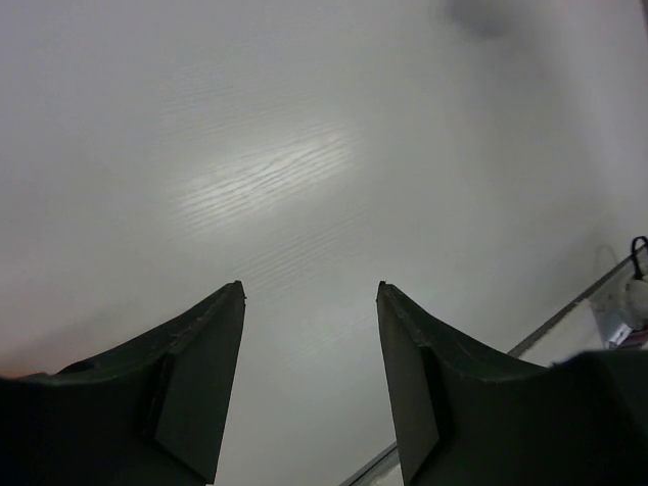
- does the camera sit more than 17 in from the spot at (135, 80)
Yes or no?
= no
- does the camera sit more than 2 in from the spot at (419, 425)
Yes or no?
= yes
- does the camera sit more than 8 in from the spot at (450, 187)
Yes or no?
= yes
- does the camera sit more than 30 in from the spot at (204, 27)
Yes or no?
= no
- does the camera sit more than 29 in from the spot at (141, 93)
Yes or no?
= no
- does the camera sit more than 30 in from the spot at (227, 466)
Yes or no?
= no
